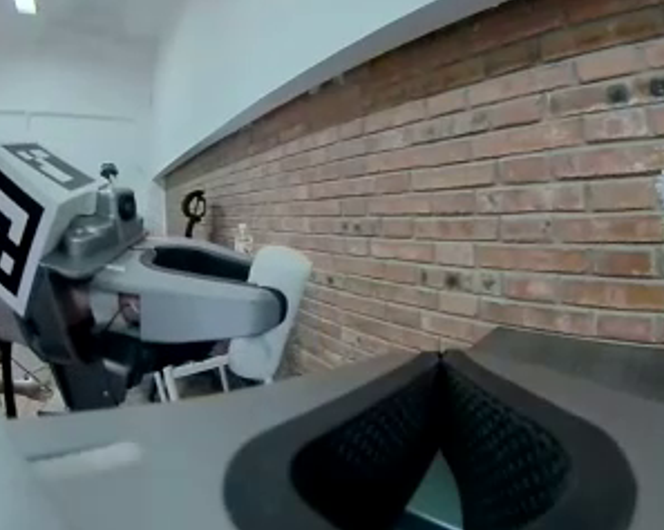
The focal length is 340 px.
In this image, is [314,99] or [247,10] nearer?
[314,99]

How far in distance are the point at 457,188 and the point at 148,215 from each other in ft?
12.474

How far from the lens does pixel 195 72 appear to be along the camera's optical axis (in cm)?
190.8

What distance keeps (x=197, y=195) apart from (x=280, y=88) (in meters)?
1.187

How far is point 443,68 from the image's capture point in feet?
2.071

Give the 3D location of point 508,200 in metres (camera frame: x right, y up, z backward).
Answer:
(0.332, 0.116, -0.573)

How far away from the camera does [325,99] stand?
102.7cm

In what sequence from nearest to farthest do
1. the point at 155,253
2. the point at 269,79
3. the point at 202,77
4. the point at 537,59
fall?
1. the point at 155,253
2. the point at 537,59
3. the point at 269,79
4. the point at 202,77

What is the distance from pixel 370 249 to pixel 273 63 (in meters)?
0.695

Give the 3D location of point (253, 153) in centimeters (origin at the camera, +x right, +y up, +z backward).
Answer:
(-37.7, 49.7, -155.1)

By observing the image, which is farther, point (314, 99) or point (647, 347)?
point (314, 99)

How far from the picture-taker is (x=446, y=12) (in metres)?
0.509

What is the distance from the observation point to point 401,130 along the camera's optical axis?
0.774 metres

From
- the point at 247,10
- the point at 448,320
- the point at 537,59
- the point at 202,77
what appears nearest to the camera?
the point at 537,59

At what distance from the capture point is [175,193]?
327.6 cm

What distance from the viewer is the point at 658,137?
32.3 centimetres

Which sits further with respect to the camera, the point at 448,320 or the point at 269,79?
the point at 269,79

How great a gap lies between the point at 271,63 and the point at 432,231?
80.2 centimetres

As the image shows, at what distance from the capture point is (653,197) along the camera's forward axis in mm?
353

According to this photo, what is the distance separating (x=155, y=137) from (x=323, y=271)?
3011 millimetres

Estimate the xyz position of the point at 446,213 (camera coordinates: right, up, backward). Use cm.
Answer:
(24.7, 10.9, -70.8)

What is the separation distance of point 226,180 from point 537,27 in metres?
1.755

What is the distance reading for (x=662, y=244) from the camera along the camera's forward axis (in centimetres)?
35.7
